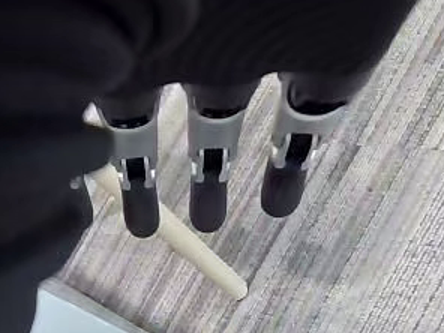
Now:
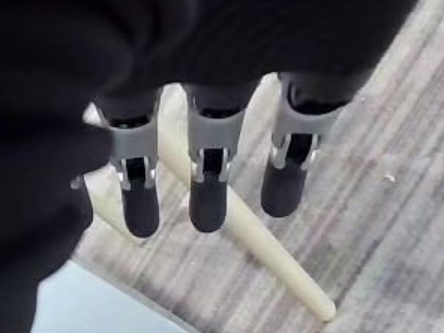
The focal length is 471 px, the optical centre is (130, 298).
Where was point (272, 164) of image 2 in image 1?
on the gripper
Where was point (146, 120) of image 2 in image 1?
on the gripper
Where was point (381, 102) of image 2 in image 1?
hidden
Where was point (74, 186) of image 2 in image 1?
on the gripper
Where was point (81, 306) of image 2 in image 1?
out of view
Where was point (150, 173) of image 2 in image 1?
on the gripper
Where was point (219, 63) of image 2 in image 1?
on the gripper
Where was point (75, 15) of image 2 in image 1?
on the gripper
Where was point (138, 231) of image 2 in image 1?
on the gripper
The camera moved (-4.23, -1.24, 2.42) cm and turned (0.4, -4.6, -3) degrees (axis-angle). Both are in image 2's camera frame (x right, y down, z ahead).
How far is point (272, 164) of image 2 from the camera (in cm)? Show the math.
Match in image 1: it moves with the camera, so can't triangulate
Depth ≈ 16.3 cm
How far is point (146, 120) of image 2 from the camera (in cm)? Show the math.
Match in image 1: it moves with the camera, so can't triangulate
Depth ≈ 14.3 cm
